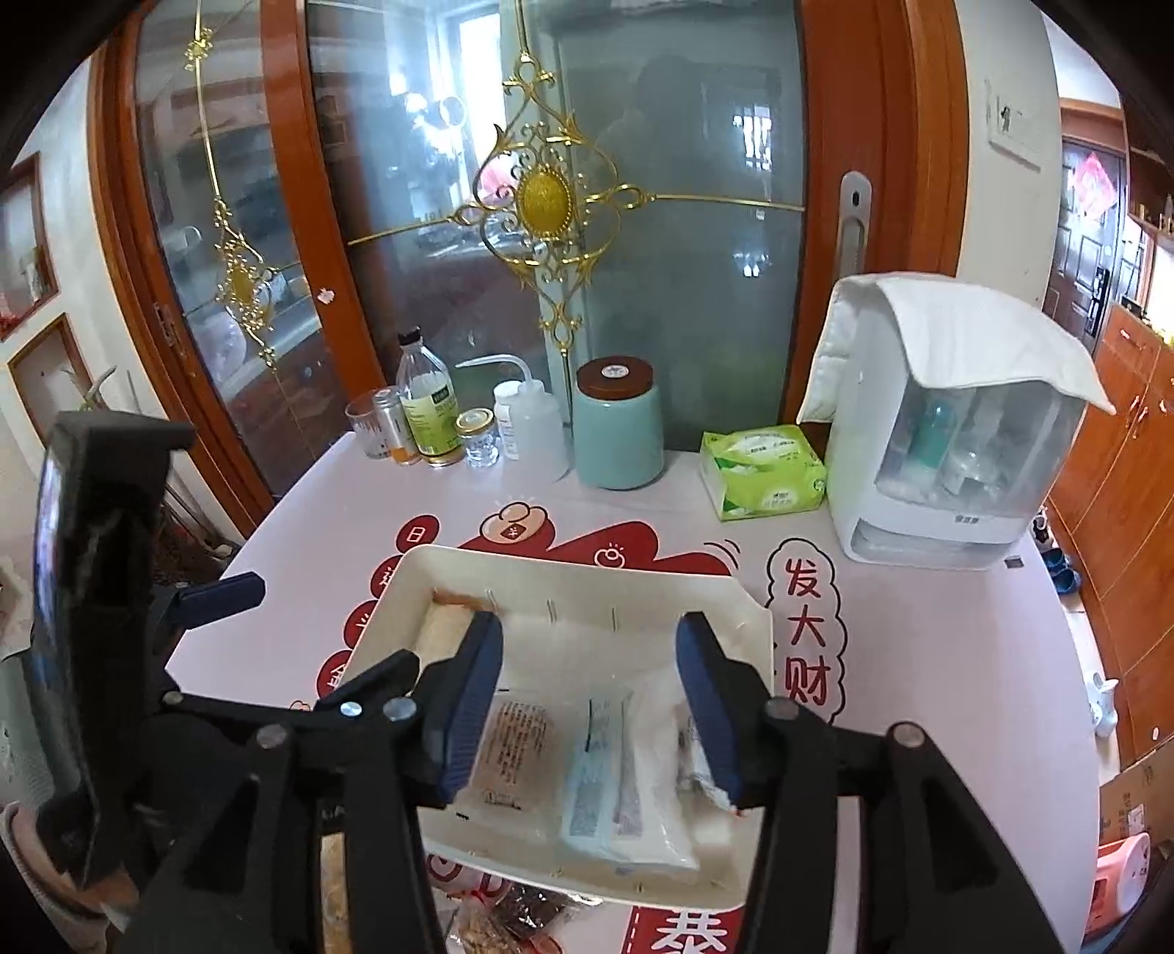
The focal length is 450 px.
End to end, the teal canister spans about sixteen centimetres.
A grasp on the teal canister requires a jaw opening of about ten centimetres.
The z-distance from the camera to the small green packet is forty-six centimetres.
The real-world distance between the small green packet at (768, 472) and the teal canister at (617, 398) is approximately eighteen centimetres.
